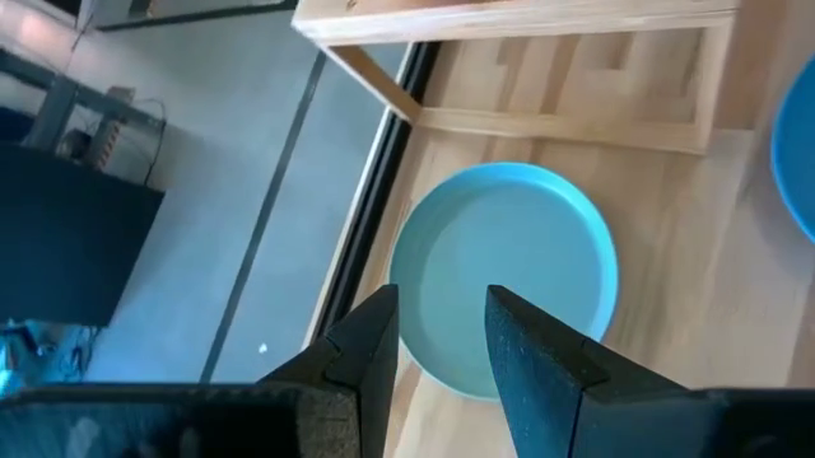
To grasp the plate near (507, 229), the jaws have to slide right.
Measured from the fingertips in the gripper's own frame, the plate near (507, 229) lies 7.0 cm right, 5.9 cm down and 22.7 cm forward.
